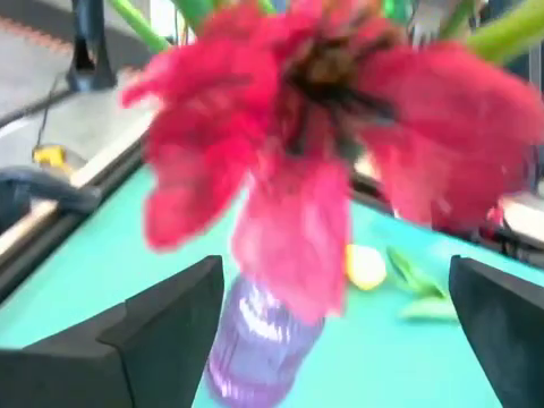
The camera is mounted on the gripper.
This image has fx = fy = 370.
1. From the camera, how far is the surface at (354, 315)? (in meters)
0.314 m
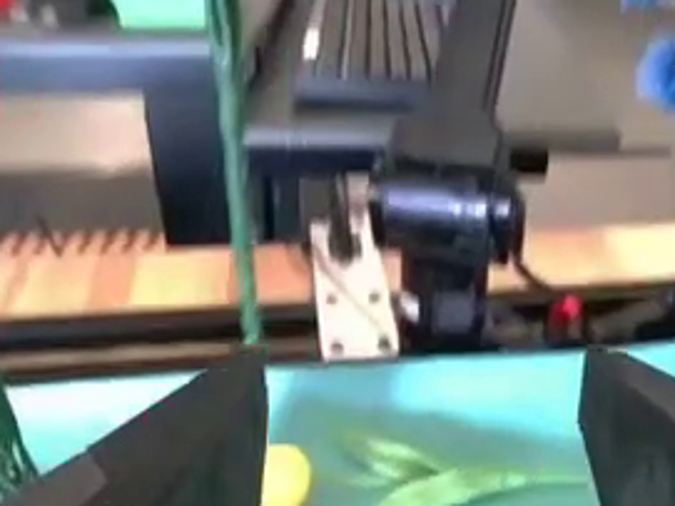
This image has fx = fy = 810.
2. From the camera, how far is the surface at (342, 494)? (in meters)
0.431 m
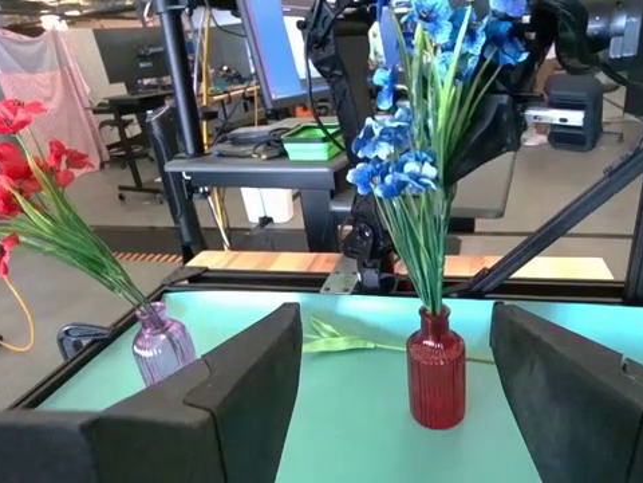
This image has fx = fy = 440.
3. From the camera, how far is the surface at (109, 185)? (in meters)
4.856 m
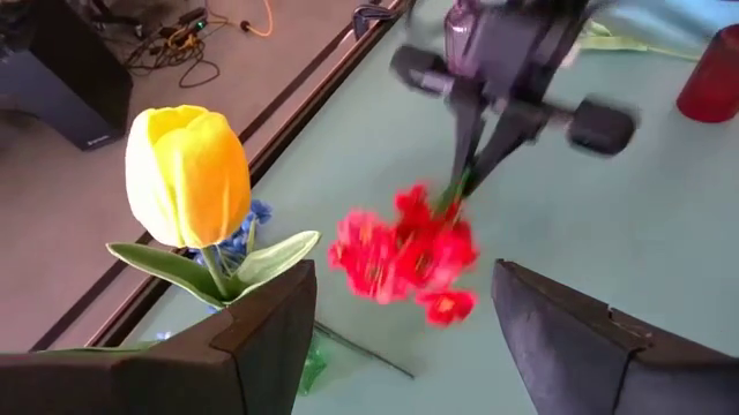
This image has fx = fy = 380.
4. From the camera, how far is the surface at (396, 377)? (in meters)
0.345 m
